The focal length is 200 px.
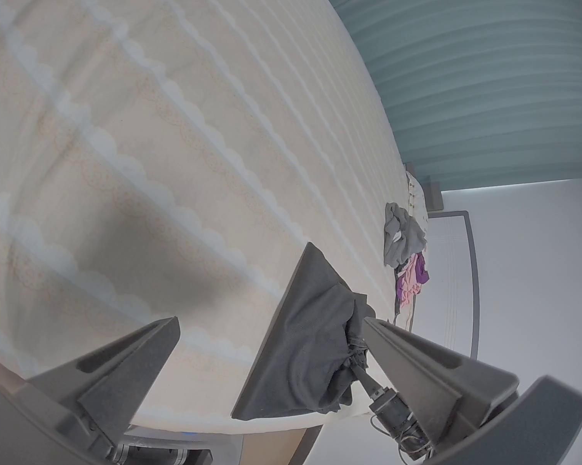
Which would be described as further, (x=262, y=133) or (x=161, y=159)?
(x=262, y=133)

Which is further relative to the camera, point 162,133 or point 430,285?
point 430,285

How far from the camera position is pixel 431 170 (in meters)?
1.57

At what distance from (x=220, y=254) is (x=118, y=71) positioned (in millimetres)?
176

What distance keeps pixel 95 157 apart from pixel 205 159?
87 mm

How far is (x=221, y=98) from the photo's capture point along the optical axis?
0.17m

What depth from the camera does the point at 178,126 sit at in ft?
0.44

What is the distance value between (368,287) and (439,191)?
5.594 feet

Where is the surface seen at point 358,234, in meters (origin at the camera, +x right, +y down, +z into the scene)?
(0.145, 0.005, 0.423)

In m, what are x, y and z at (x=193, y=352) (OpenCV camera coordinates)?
(-0.078, 0.100, 0.138)

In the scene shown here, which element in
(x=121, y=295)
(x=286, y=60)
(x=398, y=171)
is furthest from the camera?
(x=398, y=171)

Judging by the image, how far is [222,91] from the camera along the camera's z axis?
0.17 metres

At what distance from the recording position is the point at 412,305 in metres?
1.17

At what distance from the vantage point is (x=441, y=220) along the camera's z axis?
1.44 m

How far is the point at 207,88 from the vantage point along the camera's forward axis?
0.508ft

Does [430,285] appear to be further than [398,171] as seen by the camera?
Yes

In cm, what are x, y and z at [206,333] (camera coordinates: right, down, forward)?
(-7.0, 8.6, 14.9)

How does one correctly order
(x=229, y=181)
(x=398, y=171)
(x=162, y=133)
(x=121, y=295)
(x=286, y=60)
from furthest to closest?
(x=398, y=171), (x=286, y=60), (x=229, y=181), (x=162, y=133), (x=121, y=295)

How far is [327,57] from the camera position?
1.371 feet

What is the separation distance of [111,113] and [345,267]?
0.38 meters

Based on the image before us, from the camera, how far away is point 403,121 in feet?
4.33

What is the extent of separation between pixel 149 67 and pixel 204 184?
0.378ft

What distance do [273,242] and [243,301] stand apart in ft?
0.23
